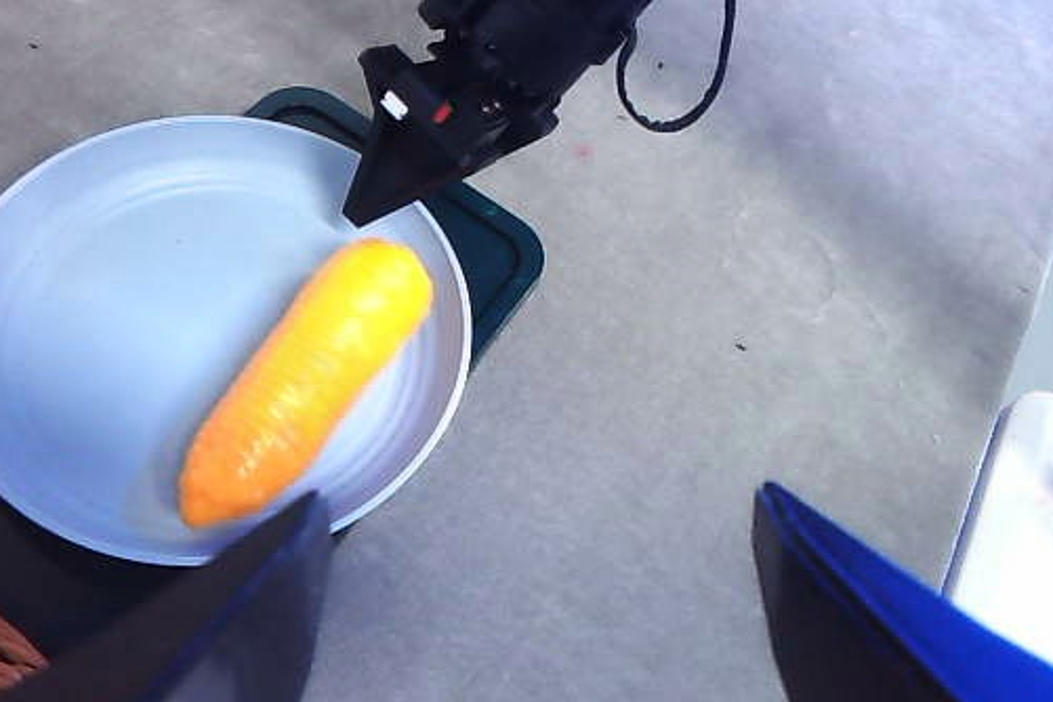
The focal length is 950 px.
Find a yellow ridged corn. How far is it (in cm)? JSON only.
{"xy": [358, 310], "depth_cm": 38.9}
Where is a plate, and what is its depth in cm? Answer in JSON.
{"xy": [112, 293], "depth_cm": 40.9}
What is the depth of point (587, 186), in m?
0.513
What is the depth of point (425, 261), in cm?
43.4
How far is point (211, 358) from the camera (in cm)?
40.6
